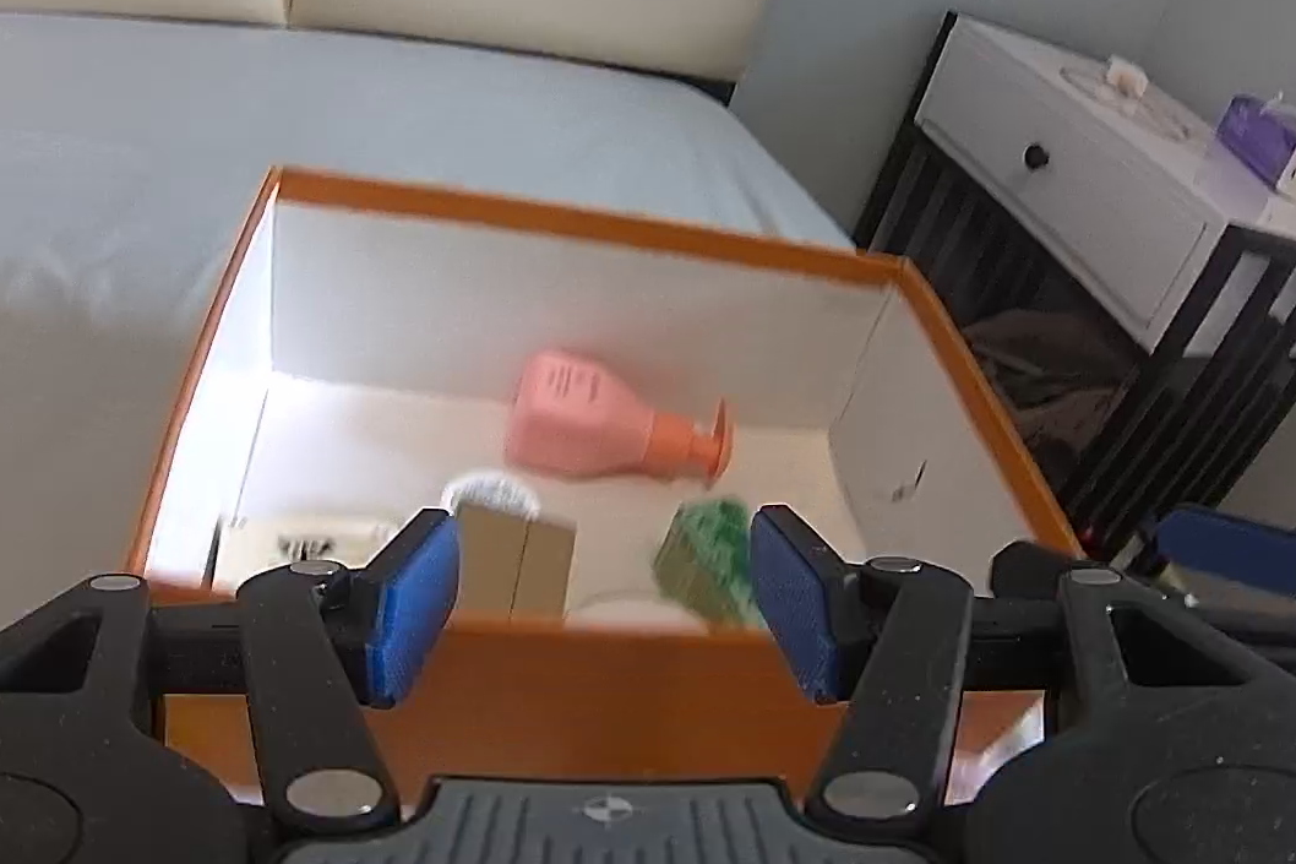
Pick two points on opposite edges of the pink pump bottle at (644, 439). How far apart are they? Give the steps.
True span ≈ 10.5 cm
Edges: (513, 402), (728, 463)
Span in the image = √((728 − 513)² + (463 − 402)²) = 223 px
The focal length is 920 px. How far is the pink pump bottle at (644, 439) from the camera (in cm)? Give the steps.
Depth = focal length × true span ÷ span in the image = 920 × 10.5 ÷ 223 = 43.3 cm
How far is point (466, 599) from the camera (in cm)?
28.5
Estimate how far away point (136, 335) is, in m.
0.42
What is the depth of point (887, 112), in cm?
111.7
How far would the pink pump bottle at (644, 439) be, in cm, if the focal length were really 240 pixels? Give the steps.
Depth = focal length × true span ÷ span in the image = 240 × 10.5 ÷ 223 = 11.3 cm
